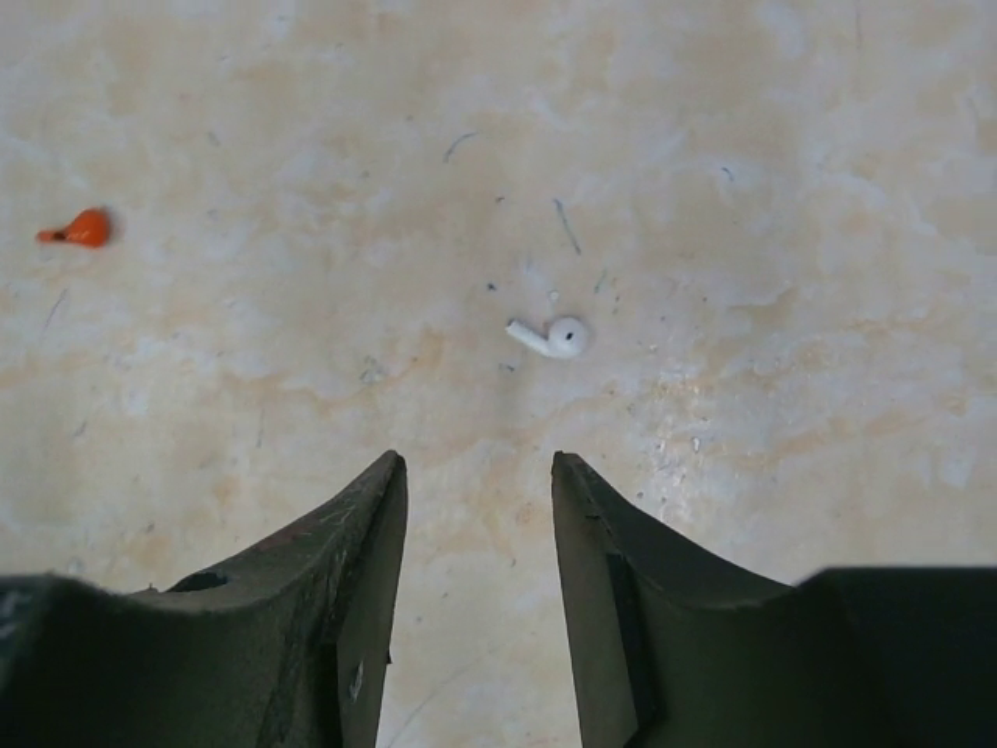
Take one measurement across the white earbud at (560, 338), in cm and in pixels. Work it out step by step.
Real size ≈ 3.1 cm
Opposite edges: (513, 338), (588, 338)
Apparent size = 588 - 513 = 75 px
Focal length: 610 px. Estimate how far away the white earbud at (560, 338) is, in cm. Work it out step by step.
Distance from the camera = focal length · real size / apparent size = 610 · 3.1 / 75 = 25.2 cm
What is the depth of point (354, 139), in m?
0.249
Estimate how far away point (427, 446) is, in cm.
26.2
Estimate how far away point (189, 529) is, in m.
0.275
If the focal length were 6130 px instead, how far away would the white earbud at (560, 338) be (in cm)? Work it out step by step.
Distance from the camera = focal length · real size / apparent size = 6130 · 3.1 / 75 = 253.4 cm
